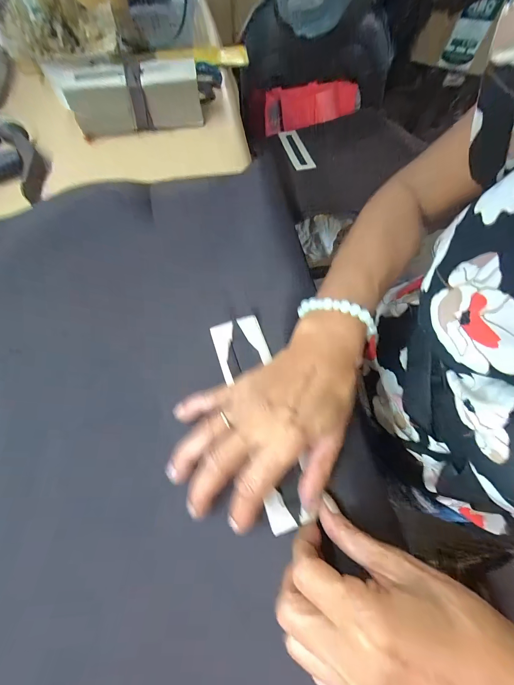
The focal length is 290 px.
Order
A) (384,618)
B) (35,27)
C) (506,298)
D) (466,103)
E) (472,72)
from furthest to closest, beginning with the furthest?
1. (466,103)
2. (472,72)
3. (35,27)
4. (506,298)
5. (384,618)

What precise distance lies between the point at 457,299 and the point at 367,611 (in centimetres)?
17.8

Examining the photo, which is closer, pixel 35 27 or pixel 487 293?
pixel 487 293

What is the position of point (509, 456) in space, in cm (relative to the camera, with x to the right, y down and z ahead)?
(15.4, 6.9, 17.4)

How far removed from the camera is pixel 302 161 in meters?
0.601

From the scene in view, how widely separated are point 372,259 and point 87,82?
1.277ft

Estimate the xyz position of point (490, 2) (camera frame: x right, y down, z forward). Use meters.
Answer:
(0.795, -1.160, 0.975)

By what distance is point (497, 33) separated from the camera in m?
0.140

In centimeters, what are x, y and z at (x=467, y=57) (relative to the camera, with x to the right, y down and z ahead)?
(82.7, -112.2, 112.5)

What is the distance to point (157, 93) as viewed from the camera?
1.134 feet

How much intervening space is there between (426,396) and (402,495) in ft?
0.458

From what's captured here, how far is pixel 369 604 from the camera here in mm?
132

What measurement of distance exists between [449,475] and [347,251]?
22.5cm

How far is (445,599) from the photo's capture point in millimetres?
136

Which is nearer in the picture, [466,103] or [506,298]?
[506,298]

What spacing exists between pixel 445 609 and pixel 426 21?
1.604m

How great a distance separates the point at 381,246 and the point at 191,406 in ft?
0.660

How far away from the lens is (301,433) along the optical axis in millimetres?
168

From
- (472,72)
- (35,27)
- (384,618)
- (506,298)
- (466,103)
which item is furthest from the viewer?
(466,103)

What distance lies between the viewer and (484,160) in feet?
0.587

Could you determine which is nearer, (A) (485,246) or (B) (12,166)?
(A) (485,246)

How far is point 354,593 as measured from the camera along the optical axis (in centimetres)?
13.7

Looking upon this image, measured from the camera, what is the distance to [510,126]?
6.28 inches
